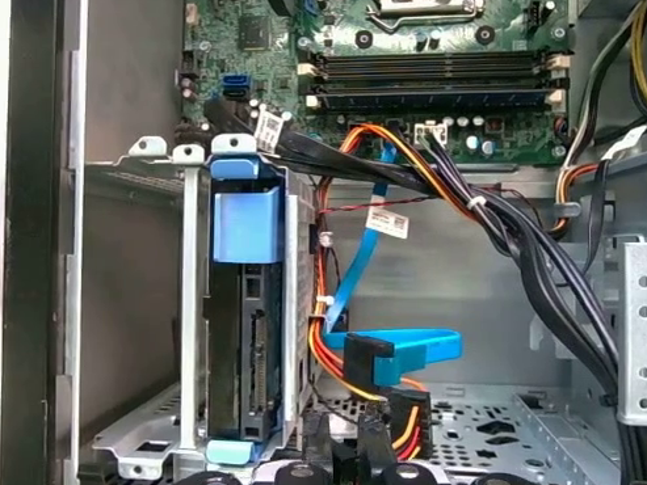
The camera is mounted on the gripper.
point (541, 87) depth estimate - 30.7cm
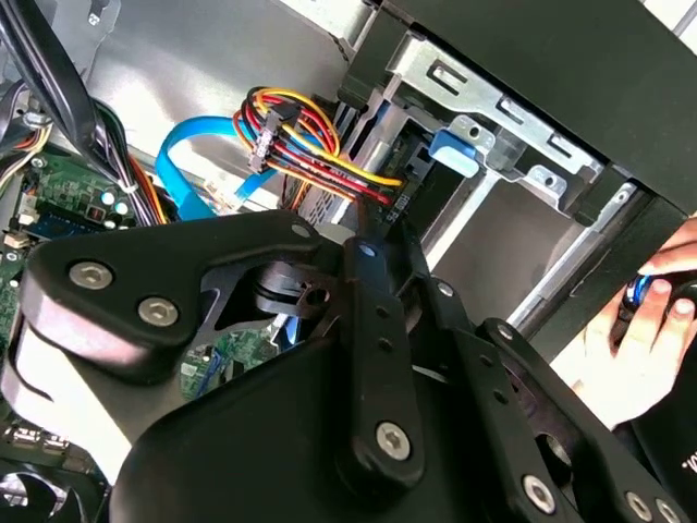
the blue latch at (455, 148) depth estimate - 13.9cm
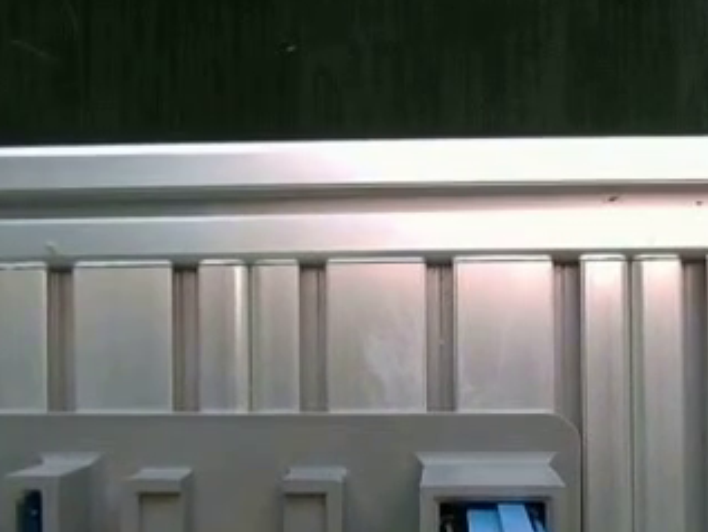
point (61, 86) depth estimate - 115.4cm
